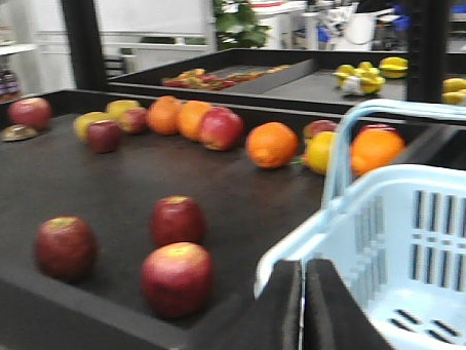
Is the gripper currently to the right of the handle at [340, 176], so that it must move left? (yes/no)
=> no
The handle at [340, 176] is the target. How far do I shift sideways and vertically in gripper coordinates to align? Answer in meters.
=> right 0.038, then down 0.102
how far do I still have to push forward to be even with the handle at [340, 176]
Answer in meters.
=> 0.330
